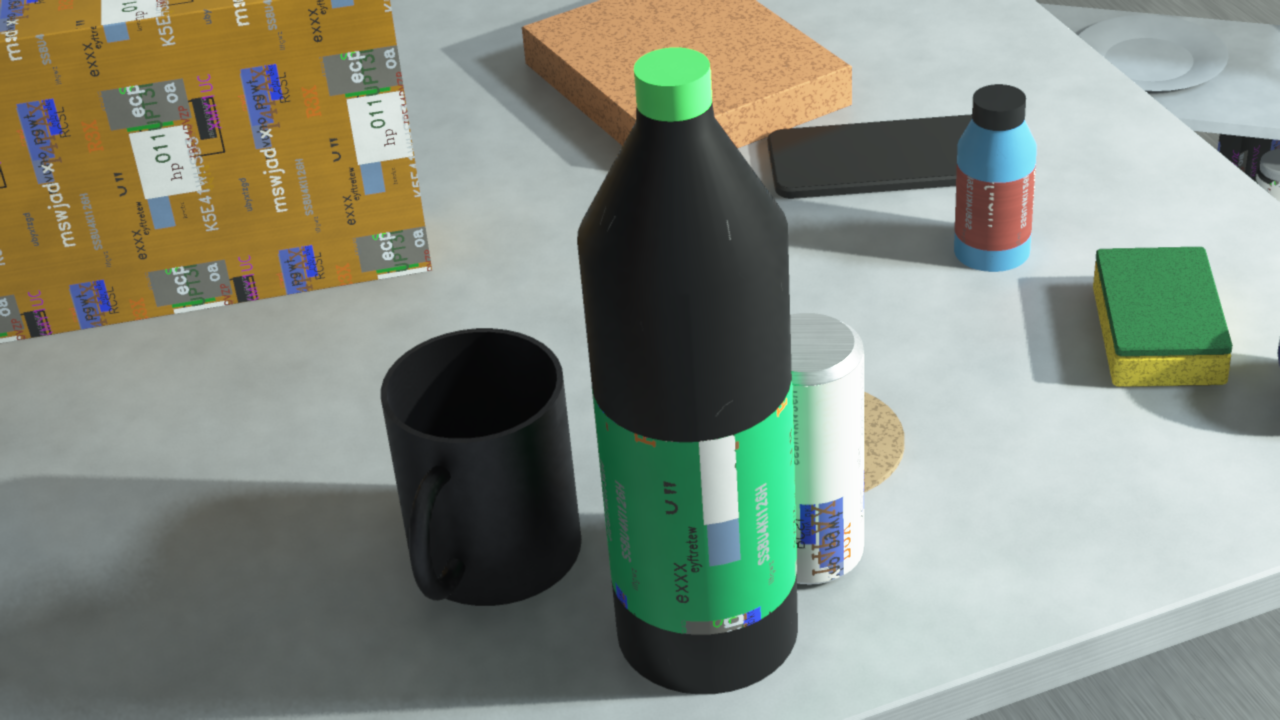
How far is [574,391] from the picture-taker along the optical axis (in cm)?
114.5

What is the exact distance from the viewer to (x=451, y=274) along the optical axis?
124.3 cm

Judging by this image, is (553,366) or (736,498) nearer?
(736,498)

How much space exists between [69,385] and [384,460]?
20.7cm

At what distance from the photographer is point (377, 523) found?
3.507ft

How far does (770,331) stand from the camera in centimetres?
84.9

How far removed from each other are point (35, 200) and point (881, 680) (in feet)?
1.82

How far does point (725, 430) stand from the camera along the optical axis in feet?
2.83

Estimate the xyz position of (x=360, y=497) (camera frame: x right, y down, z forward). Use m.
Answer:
(-0.148, 0.073, 1.086)

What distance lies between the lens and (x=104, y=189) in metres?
1.17

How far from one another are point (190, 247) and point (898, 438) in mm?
431

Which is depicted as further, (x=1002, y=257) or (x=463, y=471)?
(x=1002, y=257)

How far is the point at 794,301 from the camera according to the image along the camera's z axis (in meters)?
1.20

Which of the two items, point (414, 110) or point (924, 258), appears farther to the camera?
point (414, 110)

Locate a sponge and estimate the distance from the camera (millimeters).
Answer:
[1161,317], 1118 millimeters

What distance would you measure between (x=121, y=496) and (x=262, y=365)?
12.5 cm

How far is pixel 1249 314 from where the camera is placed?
116.0cm

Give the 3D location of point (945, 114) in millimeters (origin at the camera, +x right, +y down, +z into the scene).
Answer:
(201, -162, 1350)
